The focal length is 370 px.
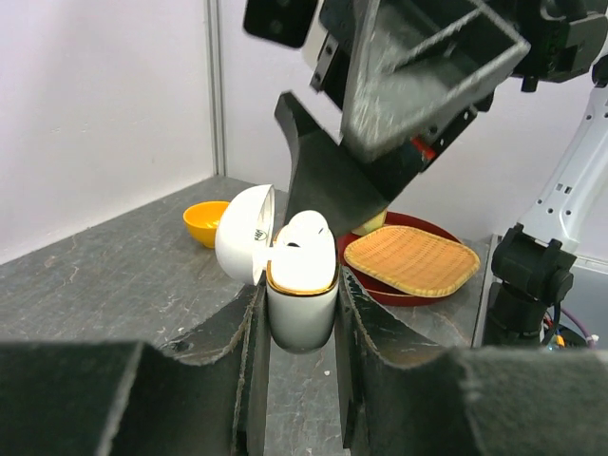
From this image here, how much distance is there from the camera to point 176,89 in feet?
2.83

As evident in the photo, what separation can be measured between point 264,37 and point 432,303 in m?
0.47

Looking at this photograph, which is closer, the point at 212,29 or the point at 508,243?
the point at 508,243

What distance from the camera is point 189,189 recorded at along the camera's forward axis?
0.92m

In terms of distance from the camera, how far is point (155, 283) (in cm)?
58.0

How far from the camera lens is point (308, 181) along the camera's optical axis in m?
0.21

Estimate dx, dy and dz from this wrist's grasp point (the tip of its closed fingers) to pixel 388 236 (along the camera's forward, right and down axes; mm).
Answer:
(561, 152, -6)

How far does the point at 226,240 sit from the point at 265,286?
0.92 inches

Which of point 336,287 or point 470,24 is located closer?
point 336,287

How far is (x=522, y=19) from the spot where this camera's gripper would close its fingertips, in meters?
0.23

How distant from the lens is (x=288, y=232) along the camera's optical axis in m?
0.13

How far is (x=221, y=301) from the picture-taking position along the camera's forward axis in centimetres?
55.4

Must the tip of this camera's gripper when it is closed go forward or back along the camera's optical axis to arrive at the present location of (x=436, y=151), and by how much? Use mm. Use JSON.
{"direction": "forward", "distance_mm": 48}

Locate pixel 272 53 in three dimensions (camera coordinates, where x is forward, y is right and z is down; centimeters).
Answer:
(86.6, -8.7, -41.2)

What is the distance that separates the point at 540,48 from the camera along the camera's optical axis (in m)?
0.24

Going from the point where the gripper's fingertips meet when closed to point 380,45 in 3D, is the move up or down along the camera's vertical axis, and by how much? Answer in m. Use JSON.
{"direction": "up", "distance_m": 0.084}

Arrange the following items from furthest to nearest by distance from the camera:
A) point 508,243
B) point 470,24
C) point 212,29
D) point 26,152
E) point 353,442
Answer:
point 212,29, point 26,152, point 508,243, point 470,24, point 353,442

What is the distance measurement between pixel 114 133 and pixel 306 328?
0.79 meters

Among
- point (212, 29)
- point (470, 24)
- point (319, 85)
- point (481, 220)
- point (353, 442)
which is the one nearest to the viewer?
point (353, 442)

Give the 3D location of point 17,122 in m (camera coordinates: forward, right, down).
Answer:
(0.597, -0.474, -0.175)

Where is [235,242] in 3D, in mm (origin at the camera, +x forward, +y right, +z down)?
(106, -21, 4)

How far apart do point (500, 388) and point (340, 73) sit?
8.83 inches

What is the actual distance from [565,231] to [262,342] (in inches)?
18.17

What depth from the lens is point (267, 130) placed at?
3.120 ft

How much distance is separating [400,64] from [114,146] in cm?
77.6

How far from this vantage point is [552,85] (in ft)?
2.12

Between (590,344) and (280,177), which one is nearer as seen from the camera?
(590,344)
